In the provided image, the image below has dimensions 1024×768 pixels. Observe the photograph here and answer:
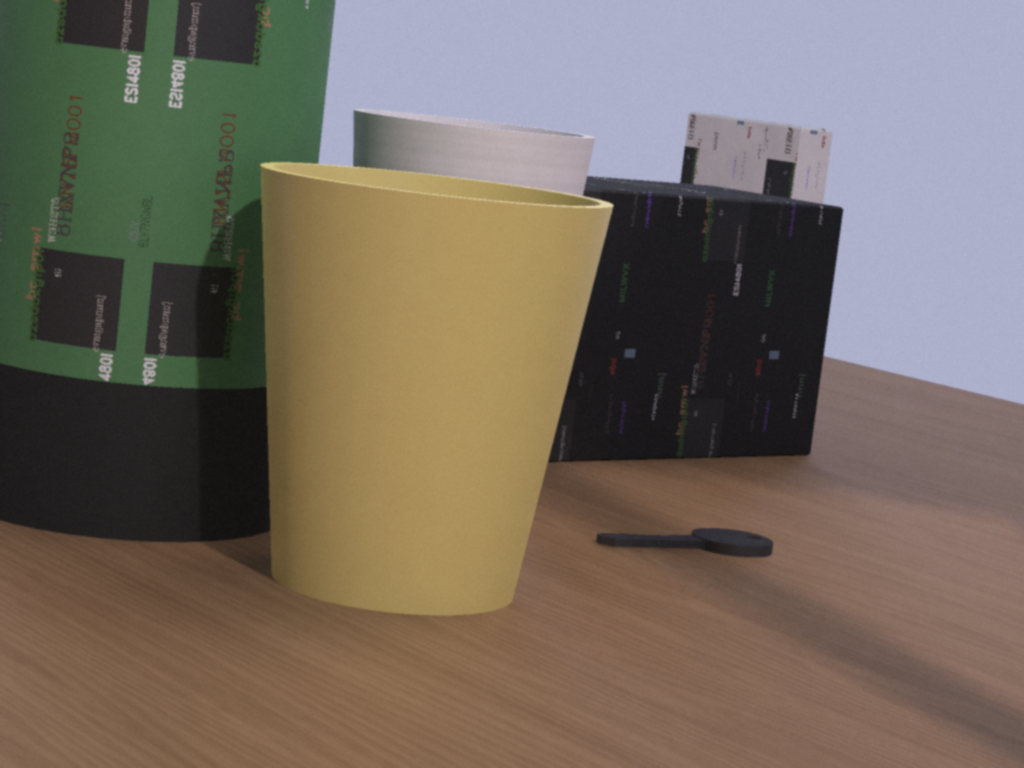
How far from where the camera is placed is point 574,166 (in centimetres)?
66.1

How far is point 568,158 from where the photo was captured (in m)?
0.66

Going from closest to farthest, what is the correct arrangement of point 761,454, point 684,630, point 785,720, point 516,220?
point 785,720
point 516,220
point 684,630
point 761,454

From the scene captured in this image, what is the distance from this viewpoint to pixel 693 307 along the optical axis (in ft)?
2.70

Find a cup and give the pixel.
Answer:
[415,377]

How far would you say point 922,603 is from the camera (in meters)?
0.64

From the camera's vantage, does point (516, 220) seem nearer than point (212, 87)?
Yes

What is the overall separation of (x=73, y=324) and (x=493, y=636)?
0.448 feet

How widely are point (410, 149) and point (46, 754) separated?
10.48 inches

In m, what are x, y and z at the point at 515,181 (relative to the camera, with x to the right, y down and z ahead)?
(0.001, -0.055, 0.648)

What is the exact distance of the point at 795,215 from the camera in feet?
2.78

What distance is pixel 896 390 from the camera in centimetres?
110.5

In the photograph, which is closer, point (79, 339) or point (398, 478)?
point (398, 478)

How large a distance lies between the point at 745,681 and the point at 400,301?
0.12 m

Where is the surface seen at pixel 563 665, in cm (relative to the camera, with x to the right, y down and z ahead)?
(1.1, 6.3, 52.8)

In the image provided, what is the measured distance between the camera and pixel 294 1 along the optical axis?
0.60 metres

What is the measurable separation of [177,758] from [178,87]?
0.21m

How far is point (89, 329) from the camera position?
0.59 metres
